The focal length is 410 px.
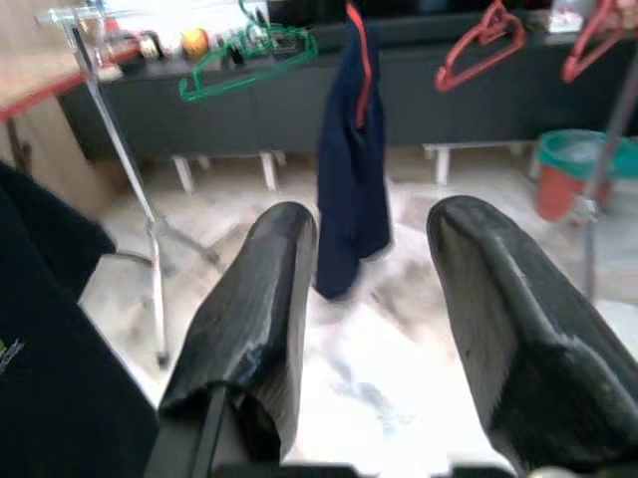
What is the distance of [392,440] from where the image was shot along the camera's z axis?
85.9 centimetres

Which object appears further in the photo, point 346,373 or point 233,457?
point 346,373

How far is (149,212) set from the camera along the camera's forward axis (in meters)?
1.04

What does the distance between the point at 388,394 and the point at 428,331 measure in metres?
0.22

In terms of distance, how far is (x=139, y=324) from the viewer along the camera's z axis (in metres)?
1.22

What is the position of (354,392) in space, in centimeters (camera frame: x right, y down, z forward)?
(8.1, 37.3, 95.4)

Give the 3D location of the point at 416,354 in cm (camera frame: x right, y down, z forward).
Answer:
(24.4, 30.1, 102.4)

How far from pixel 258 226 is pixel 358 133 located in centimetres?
82.5

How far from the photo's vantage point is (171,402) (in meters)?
0.06

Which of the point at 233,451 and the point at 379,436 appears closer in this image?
the point at 233,451

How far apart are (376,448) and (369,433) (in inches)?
1.34

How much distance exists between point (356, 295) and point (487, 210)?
114.6 centimetres

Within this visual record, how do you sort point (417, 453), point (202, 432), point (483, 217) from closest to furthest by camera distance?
point (202, 432), point (483, 217), point (417, 453)

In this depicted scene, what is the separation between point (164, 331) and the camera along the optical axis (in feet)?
3.52

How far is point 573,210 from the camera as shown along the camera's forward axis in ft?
3.32

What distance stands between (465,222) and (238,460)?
2.34 inches

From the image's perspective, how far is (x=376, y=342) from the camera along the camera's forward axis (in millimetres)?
1065

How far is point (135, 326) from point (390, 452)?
818 millimetres

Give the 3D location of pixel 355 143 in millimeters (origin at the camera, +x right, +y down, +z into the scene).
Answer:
(78, -205, 896)

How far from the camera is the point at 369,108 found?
0.85 meters

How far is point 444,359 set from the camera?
1.00 metres

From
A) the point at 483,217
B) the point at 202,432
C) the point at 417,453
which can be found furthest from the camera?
the point at 417,453
